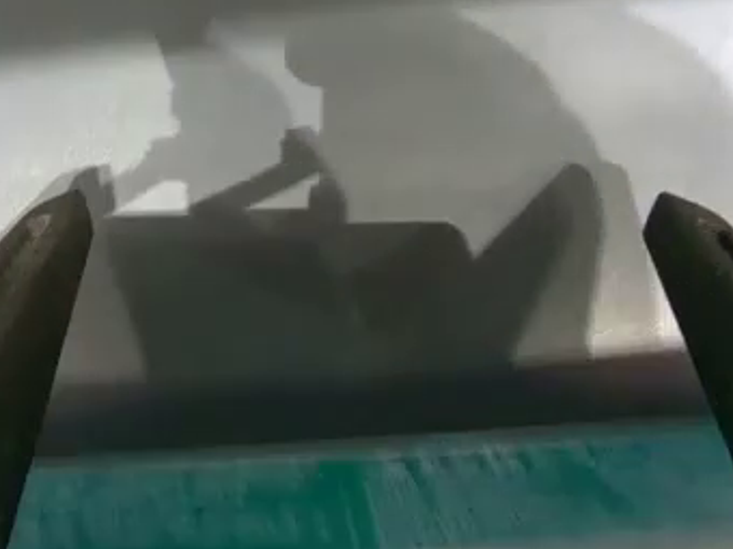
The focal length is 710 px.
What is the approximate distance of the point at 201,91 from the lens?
0.470 ft

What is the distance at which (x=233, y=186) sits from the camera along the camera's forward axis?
0.484 feet

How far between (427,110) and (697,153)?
0.057 meters

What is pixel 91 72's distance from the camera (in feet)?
0.458

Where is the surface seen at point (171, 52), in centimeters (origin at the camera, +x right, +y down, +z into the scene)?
(-3.9, -4.5, 14.1)

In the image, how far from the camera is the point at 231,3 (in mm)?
140

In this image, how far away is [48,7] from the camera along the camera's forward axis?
0.136m

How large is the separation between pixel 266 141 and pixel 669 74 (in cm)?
8.4

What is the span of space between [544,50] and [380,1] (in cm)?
3.5

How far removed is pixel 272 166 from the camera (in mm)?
148

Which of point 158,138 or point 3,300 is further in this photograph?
point 158,138

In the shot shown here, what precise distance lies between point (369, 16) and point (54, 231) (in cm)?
7.6

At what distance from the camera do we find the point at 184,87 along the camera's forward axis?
0.142 meters

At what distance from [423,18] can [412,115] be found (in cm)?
2.0

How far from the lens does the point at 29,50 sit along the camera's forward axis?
0.137m

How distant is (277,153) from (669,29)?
0.084m

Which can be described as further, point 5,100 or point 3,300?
point 5,100

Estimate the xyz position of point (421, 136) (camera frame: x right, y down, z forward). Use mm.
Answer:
(11, -29, 150)

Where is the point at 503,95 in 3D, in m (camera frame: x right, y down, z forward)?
(0.028, -0.037, 0.149)

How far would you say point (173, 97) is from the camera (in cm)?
14.3

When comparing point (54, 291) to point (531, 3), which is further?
point (531, 3)
